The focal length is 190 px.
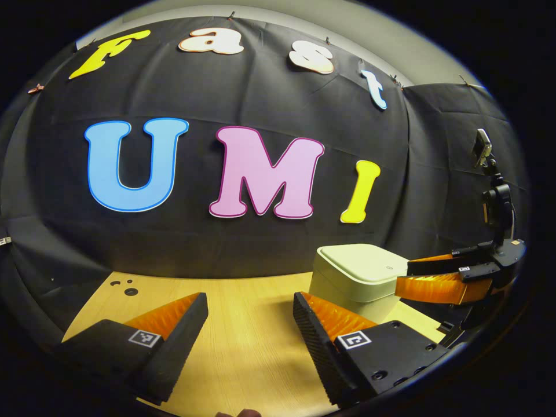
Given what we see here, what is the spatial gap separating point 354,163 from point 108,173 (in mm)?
883

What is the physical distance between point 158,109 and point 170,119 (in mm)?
61

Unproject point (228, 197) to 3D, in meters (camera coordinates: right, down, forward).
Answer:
(-0.151, -0.038, 0.551)

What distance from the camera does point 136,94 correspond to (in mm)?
344

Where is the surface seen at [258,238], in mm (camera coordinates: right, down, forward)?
(-69, 120, 644)

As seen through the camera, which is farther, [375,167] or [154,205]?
[375,167]

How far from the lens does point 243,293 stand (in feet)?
2.001

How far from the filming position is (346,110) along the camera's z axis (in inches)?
25.35

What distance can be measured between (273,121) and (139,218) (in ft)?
1.833

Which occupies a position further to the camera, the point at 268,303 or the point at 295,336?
the point at 268,303

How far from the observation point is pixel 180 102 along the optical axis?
0.414 metres

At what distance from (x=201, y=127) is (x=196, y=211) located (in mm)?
291

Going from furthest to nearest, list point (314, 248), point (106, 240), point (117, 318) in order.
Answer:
point (314, 248) → point (106, 240) → point (117, 318)

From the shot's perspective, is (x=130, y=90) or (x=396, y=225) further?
(x=396, y=225)

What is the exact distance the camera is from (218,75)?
0.437m

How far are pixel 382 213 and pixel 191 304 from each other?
3.025 ft

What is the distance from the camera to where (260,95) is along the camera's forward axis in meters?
0.508

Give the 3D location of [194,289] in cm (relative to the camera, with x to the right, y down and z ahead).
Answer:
(-30.1, 34.8, 58.4)

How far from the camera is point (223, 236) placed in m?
0.591

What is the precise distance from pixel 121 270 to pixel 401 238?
55.01 inches

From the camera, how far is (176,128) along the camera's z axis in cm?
42.9

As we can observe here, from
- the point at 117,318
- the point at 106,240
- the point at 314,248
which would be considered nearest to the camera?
the point at 117,318

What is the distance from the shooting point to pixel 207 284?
63.3 centimetres
